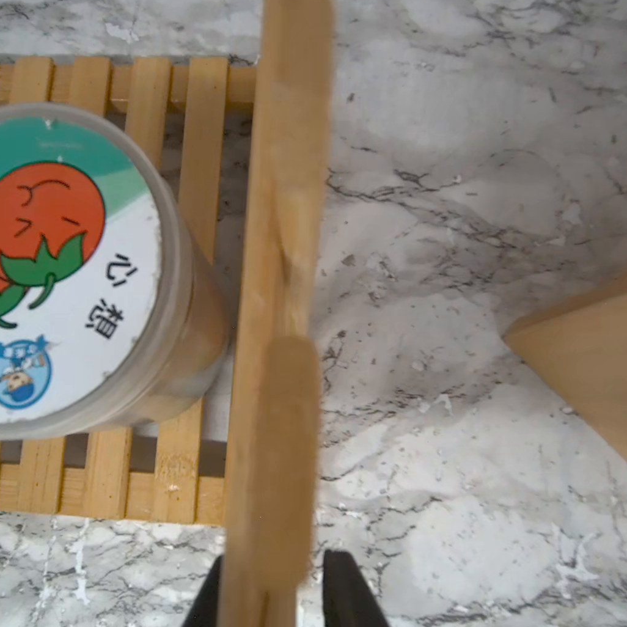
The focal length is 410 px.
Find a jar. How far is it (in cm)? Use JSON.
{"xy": [47, 318], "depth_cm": 9.9}
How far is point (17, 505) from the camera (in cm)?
17.9
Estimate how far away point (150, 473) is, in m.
0.180
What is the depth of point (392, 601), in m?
0.189
